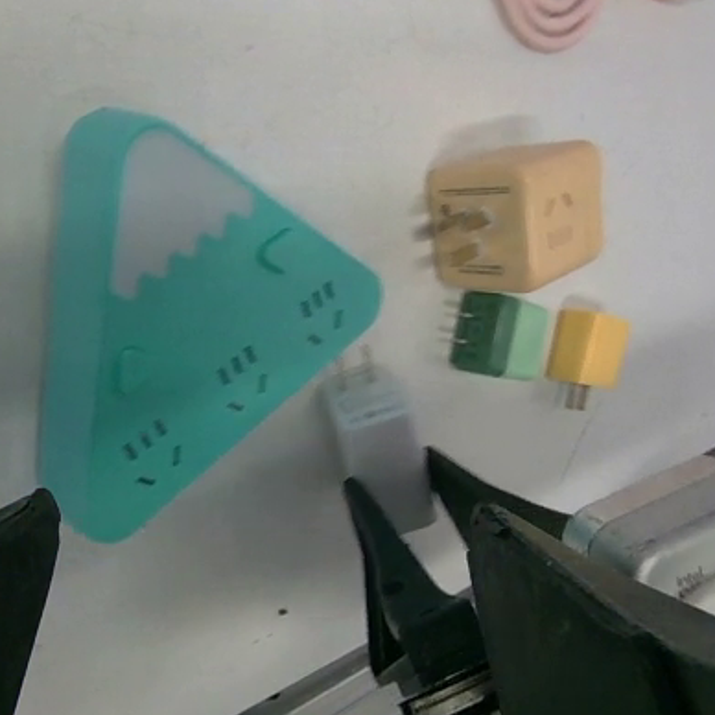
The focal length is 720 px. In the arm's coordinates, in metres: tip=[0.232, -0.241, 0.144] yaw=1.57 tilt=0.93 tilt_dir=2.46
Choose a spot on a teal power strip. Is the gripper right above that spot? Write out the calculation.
Teal power strip: at (201, 301)
Going straight down, the gripper lands at: (58, 431)
Error right in the image: about 0.042 m
Error up in the image: about 0.041 m
Image right, in the arm's axes = (cos(yaw), sin(yaw)) = (cos(1.57), sin(1.57)) = (0.001, 1.000)
Image up, in the arm's axes = (-sin(yaw), cos(yaw)) = (-1.000, 0.001)
Move = error right * image right + error up * image up = 0.042 * (0.001, 1.000) + 0.041 * (-1.000, 0.001) = (-0.041, 0.042) m
Goal = tip + move = (0.232, -0.241) + (-0.041, 0.042) = (0.191, -0.199) m
Length of the move = sqrt((-0.041)^2 + 0.042^2) = 0.059 m
Lined up (within 0.02 m)? 0.059 >= 0.02, so no
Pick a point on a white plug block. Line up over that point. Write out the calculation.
White plug block: at (380, 452)
Going straight down, the gripper lands at: (58, 431)
Error right in the image: about 0.134 m
Error up in the image: about -0.023 m
Image right, in the arm's axes = (cos(yaw), sin(yaw)) = (cos(1.57), sin(1.57)) = (0.001, 1.000)
Image up, in the arm's axes = (-sin(yaw), cos(yaw)) = (-1.000, 0.001)
Move = error right * image right + error up * image up = 0.134 * (0.001, 1.000) + (-0.023) * (-1.000, 0.001) = (0.023, 0.134) m
Goal = tip + move = (0.232, -0.241) + (0.023, 0.134) = (0.255, -0.107) m
Length of the move = sqrt(0.023^2 + 0.134^2) = 0.136 m
Lined up before the move (within 0.02 m)? 0.136 >= 0.02, so no
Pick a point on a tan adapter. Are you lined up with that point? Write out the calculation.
Tan adapter: at (516, 212)
Going straight down, the gripper lands at: (58, 431)
Error right in the image: about 0.188 m
Error up in the image: about 0.077 m
Image right, in the arm's axes = (cos(yaw), sin(yaw)) = (cos(1.57), sin(1.57)) = (0.001, 1.000)
Image up, in the arm's axes = (-sin(yaw), cos(yaw)) = (-1.000, 0.001)
Move = error right * image right + error up * image up = 0.188 * (0.001, 1.000) + 0.077 * (-1.000, 0.001) = (-0.077, 0.188) m
Goal = tip + move = (0.232, -0.241) + (-0.077, 0.188) = (0.155, -0.053) m
Length of the move = sqrt((-0.077)^2 + 0.188^2) = 0.203 m
Lined up (within 0.02 m)? 0.203 >= 0.02, so no
